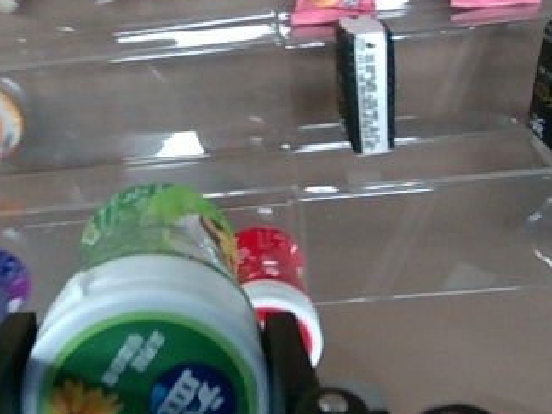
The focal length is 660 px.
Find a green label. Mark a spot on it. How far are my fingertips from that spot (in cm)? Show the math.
Where the fingertips would meet: pixel (155, 337), depth ~ 15.5 cm
Green label: pixel (149, 399), depth ~ 13.6 cm
Forward = object depth - fingertip depth = 13.6 - 15.5 = -1.9 cm
Right of the fingertips ~ 0.0 cm
Down from the fingertips ~ 0.7 cm
Straight-line distance = sqrt(forward**2 + right**2 + down**2) = sqrt((-1.9)**2 + 0.0**2 + 0.7**2) = 2.0 cm
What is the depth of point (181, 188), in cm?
21.7
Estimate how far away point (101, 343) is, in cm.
13.4
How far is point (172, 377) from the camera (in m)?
0.135
